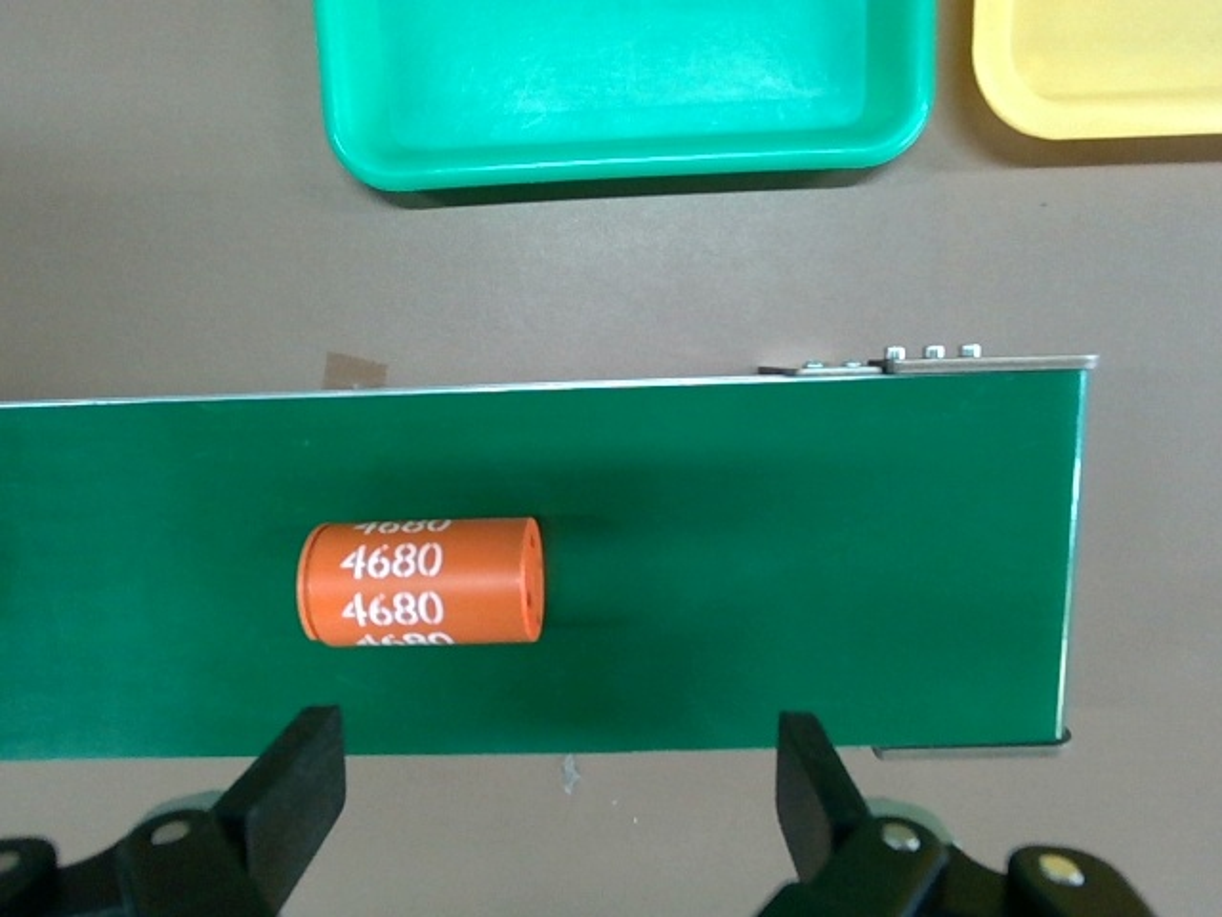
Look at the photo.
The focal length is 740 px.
(1) With respect to the yellow tray near (1096,67), what is the relative position of the orange cylinder near (422,583) along the camera's left/right, up/down and forward/back axes?
Solution: 269 mm to the left, 209 mm down, 77 mm back
(2) Is the width of the orange cylinder smaller than 79 mm? Write 1 for yes and 0 for no.
Solution: 1
